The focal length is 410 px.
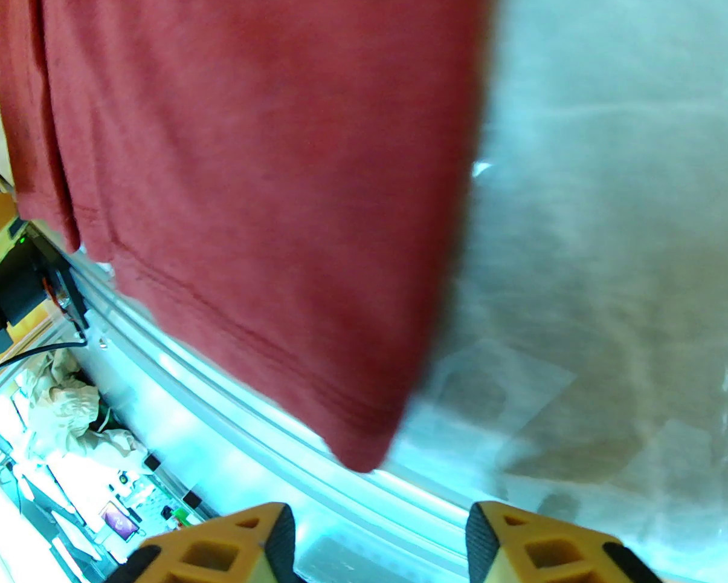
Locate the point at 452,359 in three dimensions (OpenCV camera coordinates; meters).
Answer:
(0.016, 0.012, 0.070)

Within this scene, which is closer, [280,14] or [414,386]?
[280,14]

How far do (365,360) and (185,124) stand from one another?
2.33 inches

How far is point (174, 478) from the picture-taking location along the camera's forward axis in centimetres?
52.1

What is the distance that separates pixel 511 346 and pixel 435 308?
0.045 feet

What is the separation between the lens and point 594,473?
0.07m

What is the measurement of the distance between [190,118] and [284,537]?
9.0cm

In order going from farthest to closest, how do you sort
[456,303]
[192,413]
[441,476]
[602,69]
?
[192,413] > [441,476] > [456,303] > [602,69]

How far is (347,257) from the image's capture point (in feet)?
0.22

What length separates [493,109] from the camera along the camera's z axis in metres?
0.04

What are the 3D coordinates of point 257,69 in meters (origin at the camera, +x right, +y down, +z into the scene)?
(-0.016, -0.034, 0.054)

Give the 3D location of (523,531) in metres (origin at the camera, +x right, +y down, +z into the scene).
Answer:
(0.033, 0.050, 0.068)

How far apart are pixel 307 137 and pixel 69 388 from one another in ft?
2.12

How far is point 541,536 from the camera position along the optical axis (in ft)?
0.21

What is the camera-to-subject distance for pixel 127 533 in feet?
5.58

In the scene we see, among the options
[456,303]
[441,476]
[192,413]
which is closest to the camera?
[456,303]

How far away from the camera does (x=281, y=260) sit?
7.5cm

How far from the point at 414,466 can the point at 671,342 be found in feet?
0.25

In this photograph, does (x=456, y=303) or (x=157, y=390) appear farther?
(x=157, y=390)

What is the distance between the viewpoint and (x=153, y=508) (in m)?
1.91

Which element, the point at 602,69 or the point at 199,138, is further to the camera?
the point at 199,138

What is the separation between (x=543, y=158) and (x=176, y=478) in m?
0.63

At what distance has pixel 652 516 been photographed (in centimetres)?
6.1
